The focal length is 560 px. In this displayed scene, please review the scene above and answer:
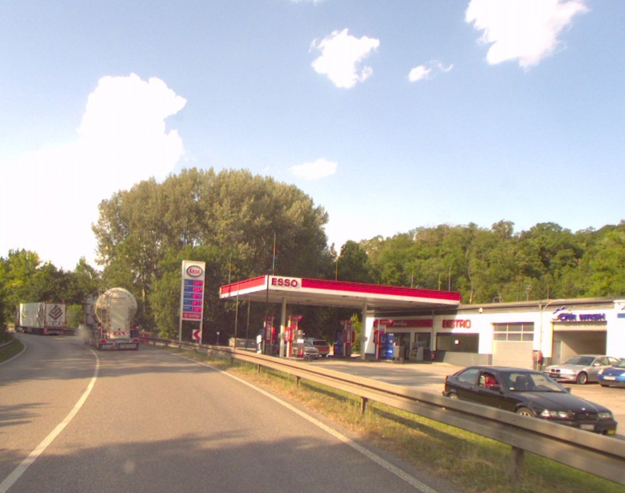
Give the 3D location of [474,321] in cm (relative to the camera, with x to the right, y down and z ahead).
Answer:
(1083, 544, 4336)

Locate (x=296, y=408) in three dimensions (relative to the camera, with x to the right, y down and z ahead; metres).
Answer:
(-0.35, 2.93, 10.30)

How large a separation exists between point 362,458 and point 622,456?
2.60m

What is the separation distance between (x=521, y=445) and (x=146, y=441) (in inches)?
168

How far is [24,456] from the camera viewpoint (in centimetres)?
578

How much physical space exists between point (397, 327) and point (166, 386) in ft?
129

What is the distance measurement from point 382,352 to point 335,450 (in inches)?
1486

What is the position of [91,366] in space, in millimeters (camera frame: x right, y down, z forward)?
(-8335, 4385, 19594)

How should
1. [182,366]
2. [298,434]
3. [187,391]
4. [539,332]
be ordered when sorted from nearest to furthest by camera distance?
[298,434], [187,391], [182,366], [539,332]

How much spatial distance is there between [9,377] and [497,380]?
13.5 meters

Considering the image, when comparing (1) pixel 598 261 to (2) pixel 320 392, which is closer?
(2) pixel 320 392

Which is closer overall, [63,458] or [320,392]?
[63,458]

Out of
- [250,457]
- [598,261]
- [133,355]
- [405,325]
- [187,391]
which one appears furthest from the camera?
[598,261]

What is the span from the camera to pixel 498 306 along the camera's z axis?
41.8 metres

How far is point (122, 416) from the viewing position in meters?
8.78

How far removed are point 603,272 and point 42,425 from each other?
276 ft

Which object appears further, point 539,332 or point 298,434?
point 539,332

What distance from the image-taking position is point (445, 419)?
6804 mm

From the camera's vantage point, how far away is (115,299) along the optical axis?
31.5 m

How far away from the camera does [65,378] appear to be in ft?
49.6

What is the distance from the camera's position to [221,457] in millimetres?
6222

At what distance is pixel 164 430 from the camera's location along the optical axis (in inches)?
302

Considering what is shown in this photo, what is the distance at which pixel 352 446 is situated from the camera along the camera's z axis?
705 centimetres
